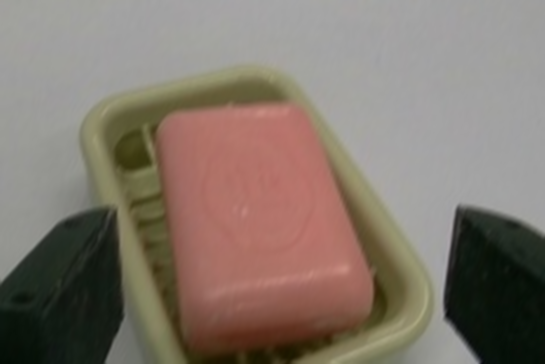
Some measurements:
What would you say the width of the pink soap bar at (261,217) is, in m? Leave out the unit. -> 0.050
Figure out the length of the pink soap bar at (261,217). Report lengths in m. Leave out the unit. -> 0.075
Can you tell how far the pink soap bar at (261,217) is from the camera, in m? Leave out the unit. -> 0.143
